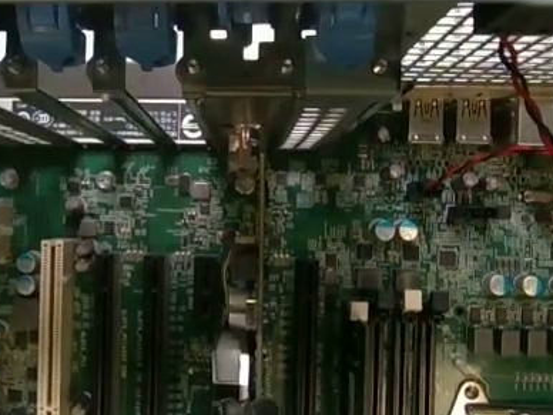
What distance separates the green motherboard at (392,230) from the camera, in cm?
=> 22.8 cm.
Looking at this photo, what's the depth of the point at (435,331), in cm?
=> 23.5 cm.
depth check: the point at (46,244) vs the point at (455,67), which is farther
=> The point at (46,244).
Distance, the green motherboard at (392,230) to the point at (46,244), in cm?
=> 13.8 cm.
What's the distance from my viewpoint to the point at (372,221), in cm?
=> 23.6 cm.
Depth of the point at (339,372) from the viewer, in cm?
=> 23.5 cm.
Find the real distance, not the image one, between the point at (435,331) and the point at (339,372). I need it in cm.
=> 4.2 cm.
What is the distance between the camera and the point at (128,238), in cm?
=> 23.0 cm.
